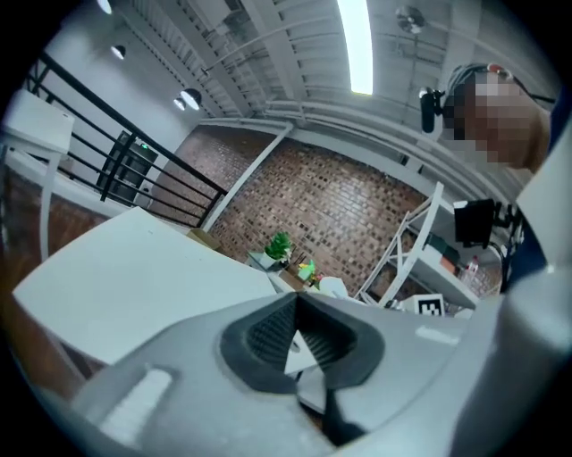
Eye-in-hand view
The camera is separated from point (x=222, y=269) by 0.55m.
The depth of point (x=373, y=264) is 1.18m.
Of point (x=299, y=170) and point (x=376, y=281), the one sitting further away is point (x=299, y=170).
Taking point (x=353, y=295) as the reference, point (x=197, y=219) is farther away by 1.03m.
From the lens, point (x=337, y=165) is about 1.61m away.
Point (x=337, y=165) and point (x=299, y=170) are 0.50m apart.
